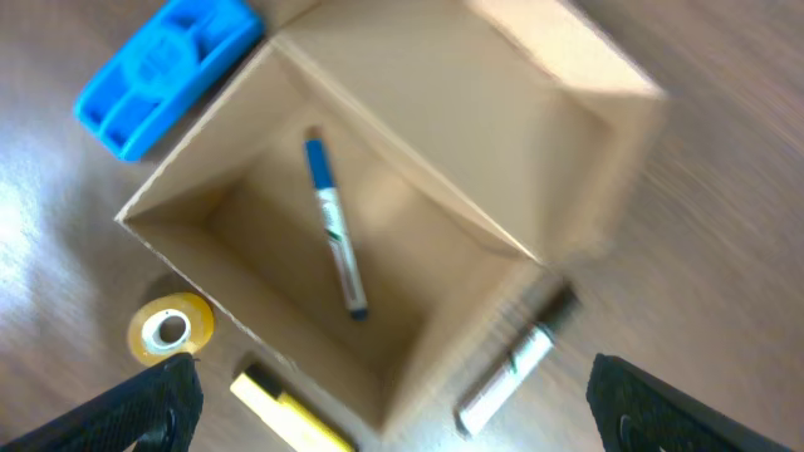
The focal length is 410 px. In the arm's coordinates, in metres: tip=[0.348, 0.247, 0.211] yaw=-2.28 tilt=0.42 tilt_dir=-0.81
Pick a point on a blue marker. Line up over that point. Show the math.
Blue marker: pixel (317, 152)
Where the gripper would land: (387, 265)
Error right in the picture ≈ -0.054 m
Error up in the picture ≈ 0.087 m
Picture right, in the arm's axes = (cos(yaw), sin(yaw)) = (cos(-2.28), sin(-2.28)) = (-0.651, -0.759)
Picture up, in the arm's axes = (-sin(yaw), cos(yaw)) = (0.759, -0.651)
Move = error right × picture right + error up × picture up = -0.054 × (-0.651, -0.759) + 0.087 × (0.759, -0.651) = (0.101, -0.016) m
New position = tip + move = (0.348, 0.247) + (0.101, -0.016) = (0.449, 0.231) m
Length of the move = √(0.101² + (-0.016)²) = 0.102 m
Lined up to begin with (within 0.02 m)? 0.102 ≥ 0.02, so no
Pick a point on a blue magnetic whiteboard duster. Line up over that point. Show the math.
Blue magnetic whiteboard duster: pixel (199, 33)
Where the gripper would land: (387, 265)
Error right in the picture ≈ -0.138 m
Error up in the picture ≈ 0.172 m
Picture right, in the arm's axes = (cos(yaw), sin(yaw)) = (cos(-2.28), sin(-2.28)) = (-0.651, -0.759)
Picture up, in the arm's axes = (-sin(yaw), cos(yaw)) = (0.759, -0.651)
Move = error right × picture right + error up × picture up = -0.138 × (-0.651, -0.759) + 0.172 × (0.759, -0.651) = (0.220, -0.007) m
New position = tip + move = (0.348, 0.247) + (0.220, -0.007) = (0.568, 0.240) m
Length of the move = √(0.220² + (-0.007)²) = 0.220 m
Lined up to begin with (within 0.02 m)? 0.220 ≥ 0.02, so no
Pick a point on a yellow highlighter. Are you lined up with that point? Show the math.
Yellow highlighter: pixel (285, 416)
Where the gripper would land: (387, 265)
Error right in the picture ≈ -0.078 m
Error up in the picture ≈ -0.115 m
Picture right, in the arm's axes = (cos(yaw), sin(yaw)) = (cos(-2.28), sin(-2.28)) = (-0.651, -0.759)
Picture up, in the arm's axes = (-sin(yaw), cos(yaw)) = (0.759, -0.651)
Move = error right × picture right + error up × picture up = -0.078 × (-0.651, -0.759) + (-0.115) × (0.759, -0.651) = (-0.037, 0.134) m
New position = tip + move = (0.348, 0.247) + (-0.037, 0.134) = (0.311, 0.381) m
Length of the move = √((-0.037)² + 0.134²) = 0.139 m
Lined up (within 0.02 m)? 0.139 ≥ 0.02, so no
